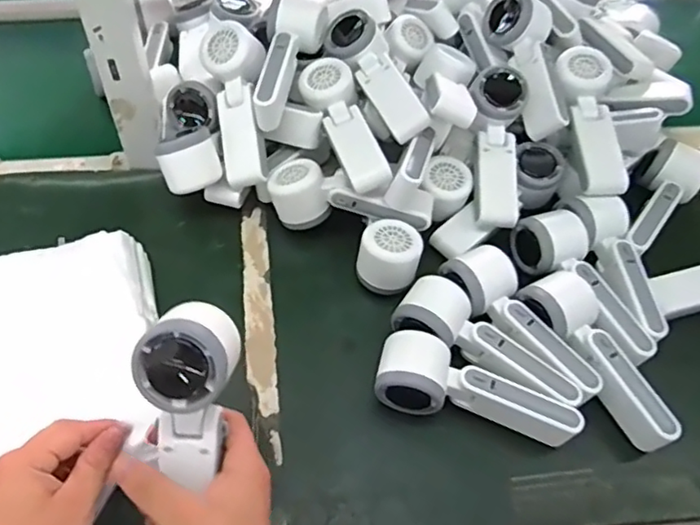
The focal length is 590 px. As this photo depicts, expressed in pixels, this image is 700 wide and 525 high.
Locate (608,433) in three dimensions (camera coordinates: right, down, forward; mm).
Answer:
(223, 148, 532)

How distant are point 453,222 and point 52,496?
0.437 m

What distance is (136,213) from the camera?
0.619 m

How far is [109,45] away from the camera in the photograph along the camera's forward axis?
1.736 feet

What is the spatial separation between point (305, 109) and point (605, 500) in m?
0.454

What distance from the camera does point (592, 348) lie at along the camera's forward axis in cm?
53.8

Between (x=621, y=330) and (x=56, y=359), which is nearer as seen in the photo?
(x=56, y=359)

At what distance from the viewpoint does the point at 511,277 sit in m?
0.565

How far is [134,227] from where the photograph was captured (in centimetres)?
60.8

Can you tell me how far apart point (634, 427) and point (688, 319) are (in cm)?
16.2

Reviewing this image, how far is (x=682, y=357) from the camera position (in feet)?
2.016

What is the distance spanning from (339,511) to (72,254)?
1.086 feet

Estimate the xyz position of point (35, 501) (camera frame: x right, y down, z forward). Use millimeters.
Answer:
(-185, 141, 335)

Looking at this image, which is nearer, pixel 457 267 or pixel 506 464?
pixel 506 464

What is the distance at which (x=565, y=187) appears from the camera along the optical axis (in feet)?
2.137

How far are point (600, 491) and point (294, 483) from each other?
250 millimetres

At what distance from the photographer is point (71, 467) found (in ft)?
1.225

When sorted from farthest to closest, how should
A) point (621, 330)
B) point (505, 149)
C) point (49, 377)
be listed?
point (505, 149) → point (621, 330) → point (49, 377)

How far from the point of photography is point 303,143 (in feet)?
2.038

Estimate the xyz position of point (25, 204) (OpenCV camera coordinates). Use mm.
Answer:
(-345, -62, 605)

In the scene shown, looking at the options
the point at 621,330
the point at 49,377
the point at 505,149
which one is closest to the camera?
the point at 49,377

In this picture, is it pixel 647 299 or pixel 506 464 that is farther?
pixel 647 299

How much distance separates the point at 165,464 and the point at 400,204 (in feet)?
1.031
